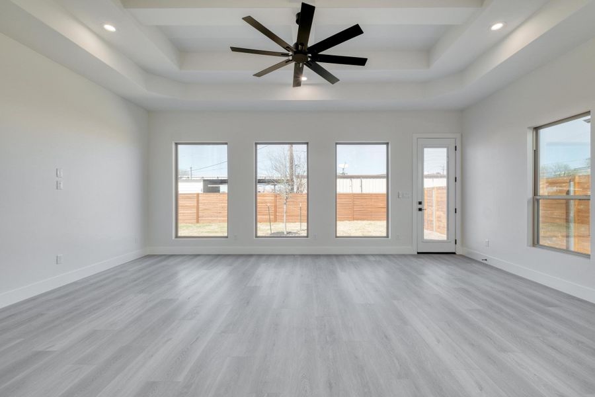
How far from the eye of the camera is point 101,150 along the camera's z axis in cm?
450

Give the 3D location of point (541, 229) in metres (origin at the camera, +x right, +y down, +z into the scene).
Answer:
(3.42, 0.43, 3.98)

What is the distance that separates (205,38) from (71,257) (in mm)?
3568

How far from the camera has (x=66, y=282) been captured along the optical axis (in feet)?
12.4

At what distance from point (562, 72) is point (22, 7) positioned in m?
5.86

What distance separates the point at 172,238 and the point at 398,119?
206 inches

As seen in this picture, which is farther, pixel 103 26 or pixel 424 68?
pixel 424 68

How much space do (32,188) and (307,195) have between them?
164 inches

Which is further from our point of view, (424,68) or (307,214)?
(307,214)

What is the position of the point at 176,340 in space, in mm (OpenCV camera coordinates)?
(-964, 1133, 2262)

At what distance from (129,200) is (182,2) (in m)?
3.55

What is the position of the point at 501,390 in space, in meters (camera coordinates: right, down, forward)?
(1.20, 1.13, 1.67)

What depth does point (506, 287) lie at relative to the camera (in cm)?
360

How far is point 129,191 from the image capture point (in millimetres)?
5227

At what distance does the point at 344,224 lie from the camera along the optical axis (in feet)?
19.4

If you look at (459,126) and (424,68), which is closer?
(424,68)

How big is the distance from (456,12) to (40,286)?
581 cm

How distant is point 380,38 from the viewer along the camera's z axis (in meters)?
4.05

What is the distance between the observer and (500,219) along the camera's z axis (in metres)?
4.61

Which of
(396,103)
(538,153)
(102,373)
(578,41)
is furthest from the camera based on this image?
(396,103)

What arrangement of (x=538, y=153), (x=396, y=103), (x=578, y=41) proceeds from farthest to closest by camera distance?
(x=396, y=103) > (x=538, y=153) > (x=578, y=41)

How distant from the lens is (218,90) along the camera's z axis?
16.7 feet

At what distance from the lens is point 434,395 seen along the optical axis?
1623 mm
